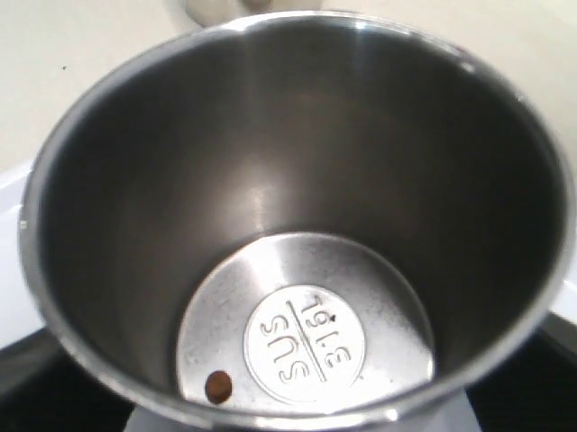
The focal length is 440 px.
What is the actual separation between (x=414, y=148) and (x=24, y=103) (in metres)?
0.179

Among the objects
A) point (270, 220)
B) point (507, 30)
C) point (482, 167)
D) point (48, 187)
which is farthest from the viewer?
point (507, 30)

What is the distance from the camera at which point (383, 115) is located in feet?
0.345

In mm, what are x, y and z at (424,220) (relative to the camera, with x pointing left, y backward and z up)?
(-34, -112, -6)

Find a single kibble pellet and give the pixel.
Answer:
(217, 388)

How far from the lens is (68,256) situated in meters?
0.072

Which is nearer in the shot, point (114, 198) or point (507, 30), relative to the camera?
point (114, 198)

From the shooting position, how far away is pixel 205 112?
0.103 meters

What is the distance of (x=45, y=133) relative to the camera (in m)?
0.189

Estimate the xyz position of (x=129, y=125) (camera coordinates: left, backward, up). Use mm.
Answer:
(32, -91, 15)

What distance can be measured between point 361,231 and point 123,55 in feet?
0.528

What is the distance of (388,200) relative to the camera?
0.392ft

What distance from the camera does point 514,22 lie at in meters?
0.241

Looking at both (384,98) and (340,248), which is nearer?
(384,98)

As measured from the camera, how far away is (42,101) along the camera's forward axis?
0.202 m

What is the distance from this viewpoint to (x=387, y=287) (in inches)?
4.89

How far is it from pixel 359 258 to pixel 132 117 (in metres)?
0.074

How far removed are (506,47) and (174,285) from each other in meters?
0.205
